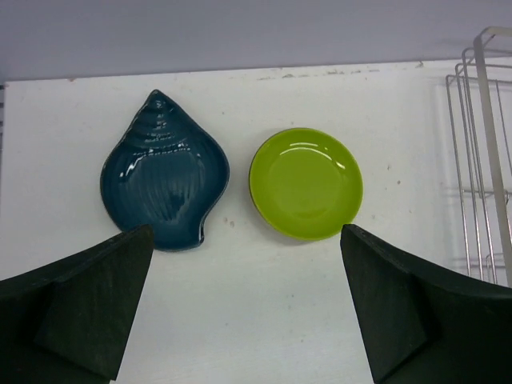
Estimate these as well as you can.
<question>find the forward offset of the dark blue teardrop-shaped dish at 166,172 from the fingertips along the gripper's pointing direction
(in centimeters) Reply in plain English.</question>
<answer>To be level with the dark blue teardrop-shaped dish at 166,172, the gripper must still advance 19.6 centimeters.</answer>
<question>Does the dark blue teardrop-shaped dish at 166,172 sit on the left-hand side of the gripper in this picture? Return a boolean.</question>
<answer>true</answer>
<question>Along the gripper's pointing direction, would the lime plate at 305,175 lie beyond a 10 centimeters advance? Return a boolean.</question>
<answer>true</answer>
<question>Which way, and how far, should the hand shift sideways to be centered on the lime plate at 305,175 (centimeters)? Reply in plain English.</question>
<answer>Measured sideways from the fingers, the position of the lime plate at 305,175 is 7.2 centimeters right.</answer>
